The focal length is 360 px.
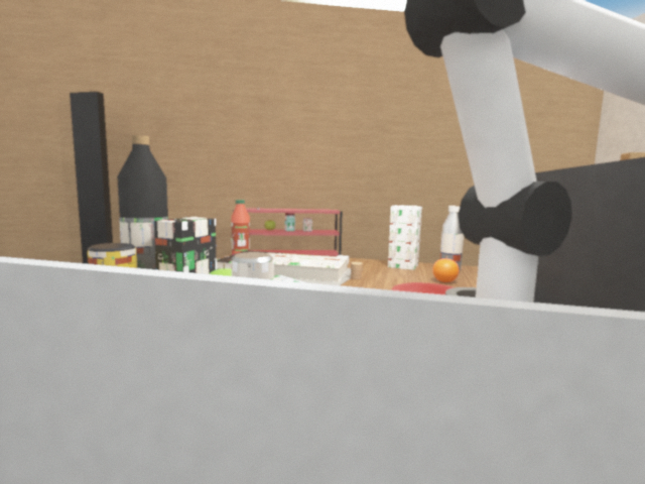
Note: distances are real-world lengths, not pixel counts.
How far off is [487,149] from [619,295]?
295 mm

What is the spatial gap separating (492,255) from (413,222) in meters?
0.59

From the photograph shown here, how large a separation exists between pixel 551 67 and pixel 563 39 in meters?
0.03

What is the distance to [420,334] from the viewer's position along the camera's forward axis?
0.31 metres

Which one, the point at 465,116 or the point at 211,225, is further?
the point at 211,225

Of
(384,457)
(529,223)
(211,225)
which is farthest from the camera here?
(211,225)

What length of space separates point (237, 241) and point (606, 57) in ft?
3.24

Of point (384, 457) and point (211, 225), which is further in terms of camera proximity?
point (211, 225)

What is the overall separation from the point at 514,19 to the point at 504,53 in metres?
0.03

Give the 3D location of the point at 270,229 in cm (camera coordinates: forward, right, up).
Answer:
(258.3, -36.9, 9.0)

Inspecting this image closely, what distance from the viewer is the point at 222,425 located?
0.37m

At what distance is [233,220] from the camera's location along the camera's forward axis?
1151 mm

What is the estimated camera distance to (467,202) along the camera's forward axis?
439mm

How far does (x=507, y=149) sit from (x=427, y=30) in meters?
0.14

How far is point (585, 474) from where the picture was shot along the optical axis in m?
0.29

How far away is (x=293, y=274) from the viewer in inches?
34.70

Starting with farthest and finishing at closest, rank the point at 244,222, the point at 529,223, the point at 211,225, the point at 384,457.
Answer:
the point at 244,222
the point at 211,225
the point at 529,223
the point at 384,457

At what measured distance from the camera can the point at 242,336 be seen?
34.8cm

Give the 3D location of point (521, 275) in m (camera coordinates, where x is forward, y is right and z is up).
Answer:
(0.406, 0.222, -0.038)

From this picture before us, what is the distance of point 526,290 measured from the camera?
41.0cm

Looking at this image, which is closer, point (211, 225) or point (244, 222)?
point (211, 225)

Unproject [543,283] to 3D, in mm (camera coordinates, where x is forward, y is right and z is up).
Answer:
(749, 456, -86)

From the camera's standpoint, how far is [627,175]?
47.8 cm
